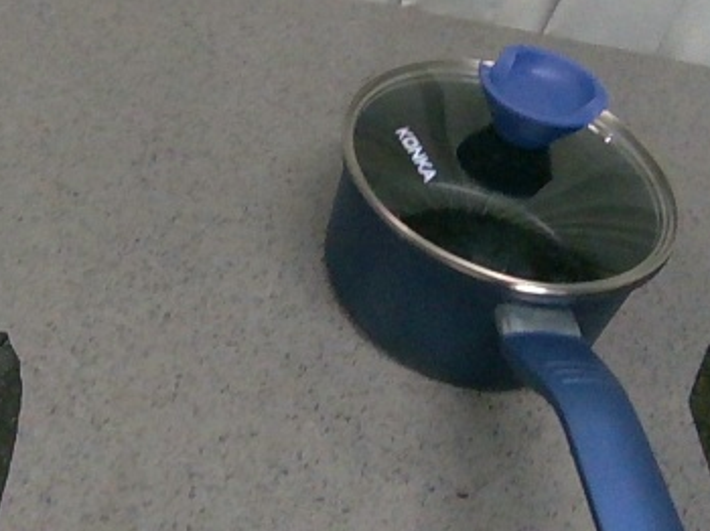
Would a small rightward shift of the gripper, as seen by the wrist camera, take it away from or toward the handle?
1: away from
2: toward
2
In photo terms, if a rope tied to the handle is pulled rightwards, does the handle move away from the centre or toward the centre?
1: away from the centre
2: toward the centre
1
